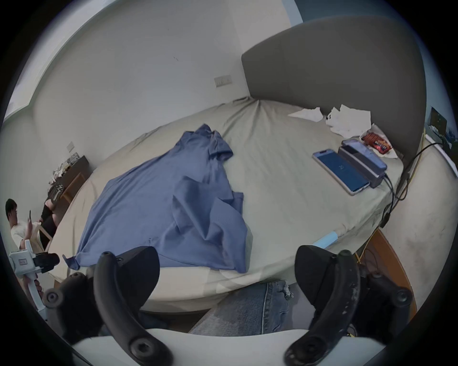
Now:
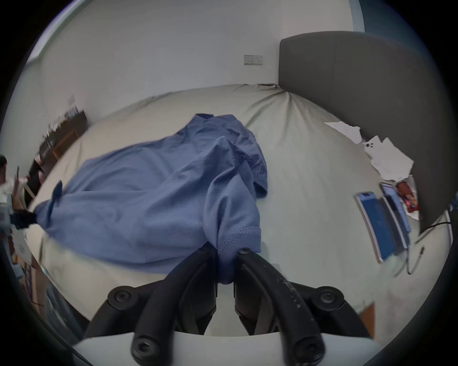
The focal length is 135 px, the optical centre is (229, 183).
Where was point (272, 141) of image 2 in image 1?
[242, 141]
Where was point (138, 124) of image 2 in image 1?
[141, 156]
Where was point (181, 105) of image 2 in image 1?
[171, 135]
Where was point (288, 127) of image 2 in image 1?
[256, 128]
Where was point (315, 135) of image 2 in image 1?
[278, 127]
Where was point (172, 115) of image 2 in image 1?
[166, 144]
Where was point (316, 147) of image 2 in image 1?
[278, 135]
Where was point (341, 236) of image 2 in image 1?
[302, 184]
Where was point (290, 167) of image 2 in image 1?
[255, 153]
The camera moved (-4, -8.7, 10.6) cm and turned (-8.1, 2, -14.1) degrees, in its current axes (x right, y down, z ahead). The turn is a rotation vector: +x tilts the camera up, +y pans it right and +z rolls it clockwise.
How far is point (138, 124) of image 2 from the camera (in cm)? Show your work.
Same point in image 1: (141, 156)
Lens distortion: too large to triangulate
Depth by eye ≈ 45.6 cm
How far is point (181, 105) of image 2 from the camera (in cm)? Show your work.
Same point in image 1: (171, 135)
Lens distortion: too large to triangulate
Depth by eye ≈ 57.1 cm
